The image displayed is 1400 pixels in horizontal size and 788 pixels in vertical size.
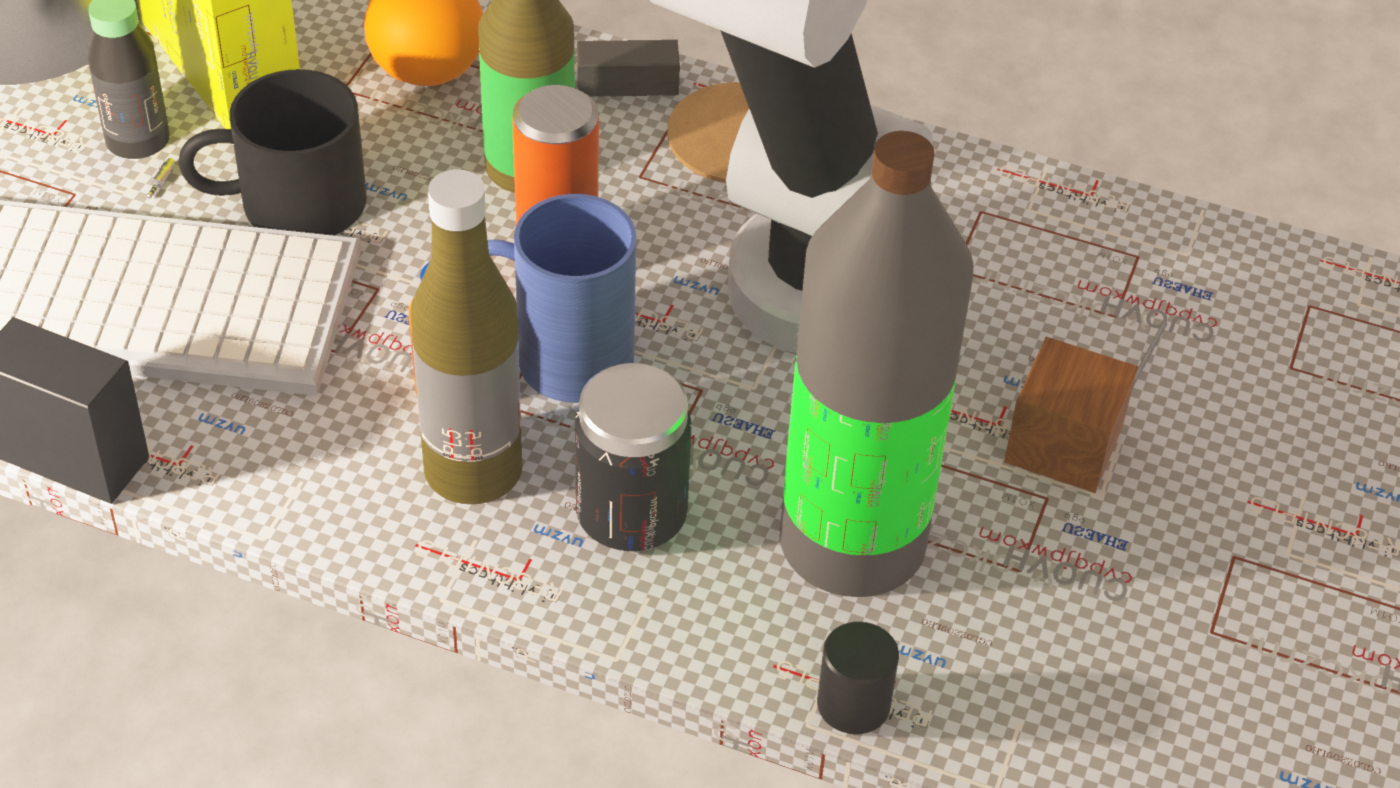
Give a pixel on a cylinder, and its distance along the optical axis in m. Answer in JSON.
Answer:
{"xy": [857, 677], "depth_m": 1.272}

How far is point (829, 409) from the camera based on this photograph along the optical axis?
4.143 ft

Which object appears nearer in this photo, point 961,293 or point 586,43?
point 961,293

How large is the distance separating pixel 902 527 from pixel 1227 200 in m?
1.503

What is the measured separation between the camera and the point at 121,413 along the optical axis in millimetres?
1373

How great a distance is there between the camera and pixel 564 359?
143.7 cm

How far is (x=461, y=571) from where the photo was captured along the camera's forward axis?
137.6 centimetres

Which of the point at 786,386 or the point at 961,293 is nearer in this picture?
the point at 961,293

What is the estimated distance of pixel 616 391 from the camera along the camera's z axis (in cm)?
133.7

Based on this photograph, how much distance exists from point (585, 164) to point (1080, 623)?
411mm

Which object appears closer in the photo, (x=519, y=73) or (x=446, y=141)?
(x=519, y=73)

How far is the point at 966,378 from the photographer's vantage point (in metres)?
1.491

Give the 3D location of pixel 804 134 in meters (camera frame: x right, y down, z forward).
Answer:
(0.059, -0.147, 1.332)

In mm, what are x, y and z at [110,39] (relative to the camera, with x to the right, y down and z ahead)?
(-384, -231, 1531)

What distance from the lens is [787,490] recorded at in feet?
4.440

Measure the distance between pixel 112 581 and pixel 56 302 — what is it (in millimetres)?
871

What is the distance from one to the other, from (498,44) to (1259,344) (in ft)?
1.726

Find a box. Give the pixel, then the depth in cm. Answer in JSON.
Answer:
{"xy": [68, 411], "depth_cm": 134.6}

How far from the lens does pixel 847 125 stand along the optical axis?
1342mm
